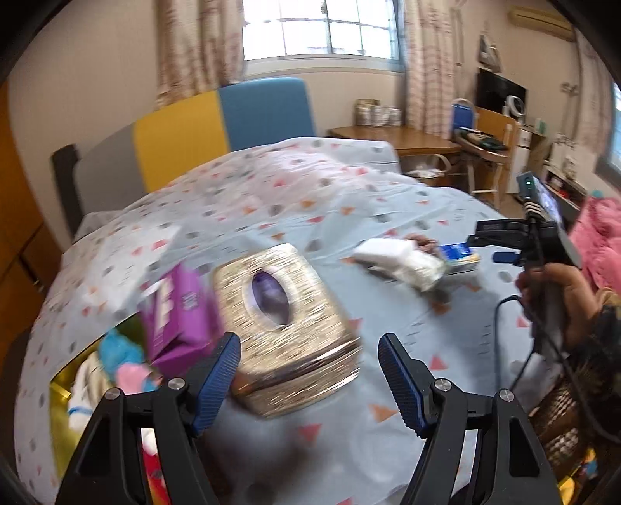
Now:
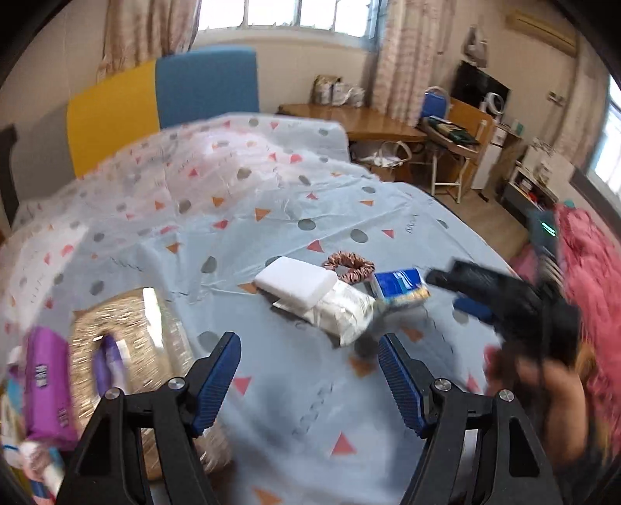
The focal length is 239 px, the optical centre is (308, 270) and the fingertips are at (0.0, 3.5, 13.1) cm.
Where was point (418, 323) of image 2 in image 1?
[474, 280]
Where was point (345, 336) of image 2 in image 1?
[424, 285]
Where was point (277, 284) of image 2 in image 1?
[374, 252]
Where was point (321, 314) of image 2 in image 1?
[407, 271]
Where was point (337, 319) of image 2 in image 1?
[418, 273]
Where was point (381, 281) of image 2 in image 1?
[444, 250]
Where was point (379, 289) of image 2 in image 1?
[443, 256]
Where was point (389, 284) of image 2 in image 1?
[450, 252]
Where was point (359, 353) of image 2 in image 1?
[435, 298]
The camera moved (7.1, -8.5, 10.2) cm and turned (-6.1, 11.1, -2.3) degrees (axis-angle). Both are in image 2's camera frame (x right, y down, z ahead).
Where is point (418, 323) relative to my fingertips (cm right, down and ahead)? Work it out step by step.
Same point in image 1: (474, 280)
Lens distortion: significant, but it mostly cancels in the depth
Without the rotation = (474, 280) rotated by (6.1, -11.1, 2.3) degrees = (413, 260)
Disparity in y = 260 - 323 = -63 px
Pixels from centre = 260 - 270 = -10 px
Depth = (focal length * move down - pixels from centre * move ahead) / disparity = (239 * (-8.5) - (-10) * 10.2) / (-63) = (-2031.5 - (-102)) / (-63) = -1929.5 / (-63) = 30.6 cm
Right of the camera ~ 15.6 cm
Down from the camera ~ 7.4 cm
From the fingertips = (right, down, depth) - fingertips = (15.6, 7.4, 30.6) - (0.0, 3.5, 13.1) = (15.6, 3.9, 17.5) cm
Is that point where the fingertips would close? no
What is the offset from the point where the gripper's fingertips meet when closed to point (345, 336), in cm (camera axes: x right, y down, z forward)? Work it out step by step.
Same point in image 1: (424, 285)
Lens distortion: small
Without the rotation = (424, 285) rotated by (6.1, -11.1, 2.3) degrees = (371, 263)
Disparity in y = 263 - 336 = -73 px
Pixels from centre = 263 - 270 = -7 px
Depth = (focal length * move down - pixels from centre * move ahead) / disparity = (239 * (-8.5) - (-7) * 10.2) / (-73) = (-2031.5 - (-71.4)) / (-73) = -1960.1 / (-73) = 26.9 cm
Right of the camera ~ 4.2 cm
Down from the camera ~ 7.6 cm
From the fingertips = (right, down, depth) - fingertips = (4.2, 7.6, 26.9) - (0.0, 3.5, 13.1) = (4.2, 4.1, 13.8) cm
Is that point where the fingertips would close? no
